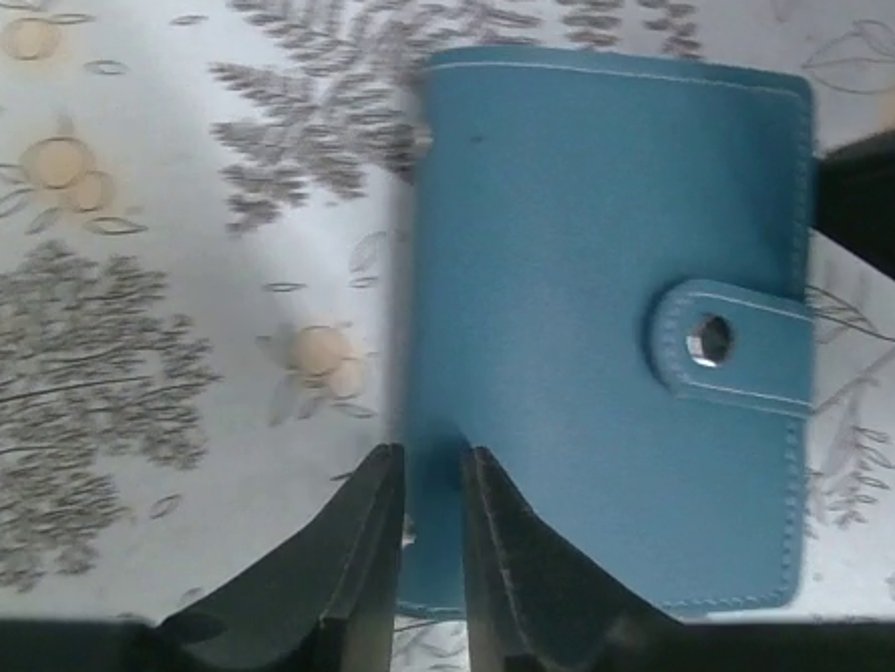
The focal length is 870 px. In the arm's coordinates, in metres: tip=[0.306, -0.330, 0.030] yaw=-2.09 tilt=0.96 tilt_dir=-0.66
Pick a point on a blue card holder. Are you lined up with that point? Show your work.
Blue card holder: at (610, 355)
Going straight down, the gripper lands at: (425, 459)
Error right in the picture ≈ 0.033 m
Error up in the picture ≈ 0.019 m
Picture right, in the arm's axes = (cos(yaw), sin(yaw)) = (cos(-2.09), sin(-2.09)) = (-0.496, -0.868)
Picture up, in the arm's axes = (-sin(yaw), cos(yaw)) = (0.868, -0.496)
Move = error right * picture right + error up * picture up = 0.033 * (-0.496, -0.868) + 0.019 * (0.868, -0.496) = (0.000, -0.038) m
Goal = tip + move = (0.306, -0.330) + (0.000, -0.038) = (0.306, -0.368) m
Length of the move = sqrt(0.000^2 + (-0.038)^2) = 0.038 m
Lined up (within 0.02 m)? 0.038 >= 0.02, so no
